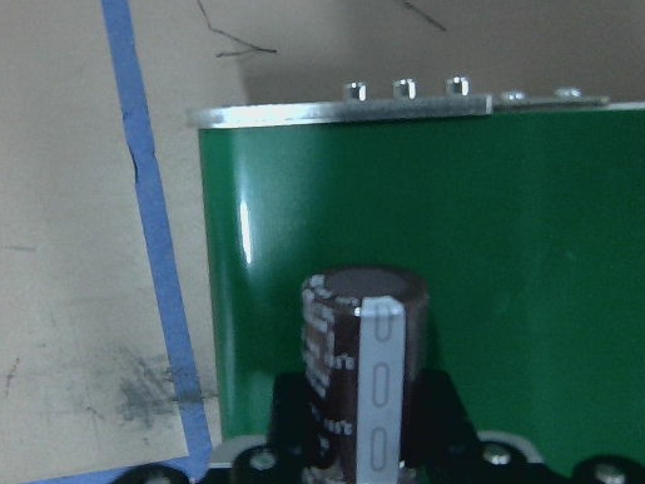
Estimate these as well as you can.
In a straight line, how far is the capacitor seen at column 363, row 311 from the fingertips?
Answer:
Distance is 0.041m.
